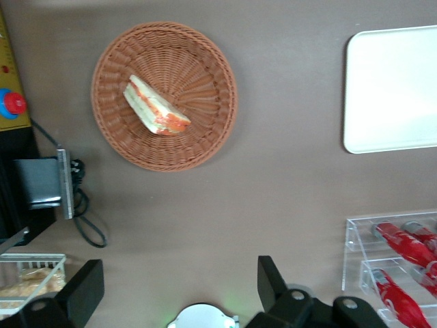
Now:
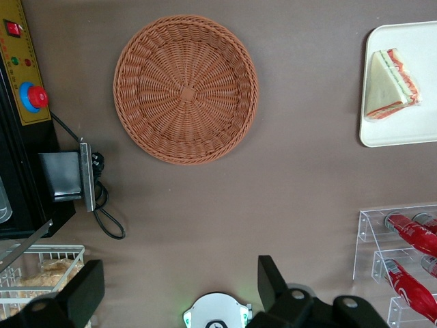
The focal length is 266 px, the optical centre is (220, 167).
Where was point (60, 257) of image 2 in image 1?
[40, 267]
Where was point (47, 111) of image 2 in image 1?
[26, 117]
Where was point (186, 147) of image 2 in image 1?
[166, 154]
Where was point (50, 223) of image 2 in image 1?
[26, 231]
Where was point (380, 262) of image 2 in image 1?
[367, 272]
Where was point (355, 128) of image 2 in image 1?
[339, 134]
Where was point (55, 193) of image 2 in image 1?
[32, 201]
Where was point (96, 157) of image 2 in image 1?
[76, 164]
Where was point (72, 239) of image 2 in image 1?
[52, 248]
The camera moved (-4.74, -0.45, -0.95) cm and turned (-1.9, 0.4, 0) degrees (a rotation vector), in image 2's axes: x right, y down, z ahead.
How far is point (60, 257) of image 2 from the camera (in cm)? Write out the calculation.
Same point in image 1: (40, 267)
Lens distortion: small
With the camera's turn undone = (40, 267) rotated by (1.9, -0.4, 0) degrees = (39, 257)
Parallax in x = 39 - 60 = -21 px
Pixels from centre = 39 - 220 = -181 px
Depth = (focal length · move right - pixels from centre · move ahead) / parallax = (266 · (-4.74) - (-181) · (-0.95)) / (-21) = (-1260.84 - 171.95) / (-21) = -1432.79 / (-21) = 68.2 cm
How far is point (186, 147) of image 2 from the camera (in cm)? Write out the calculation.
Same point in image 1: (166, 154)
Lens distortion: small
With the camera's turn undone = (166, 154) rotated by (1.9, -0.4, 0) degrees = (164, 145)
Parallax in x = 164 - 186 = -22 px
Pixels from centre = 164 - 220 = -56 px
Depth = (focal length · move right - pixels from centre · move ahead) / parallax = (266 · (-4.74) - (-56) · (-0.95)) / (-22) = (-1260.84 - 53.2) / (-22) = -1314.04 / (-22) = 59.7 cm
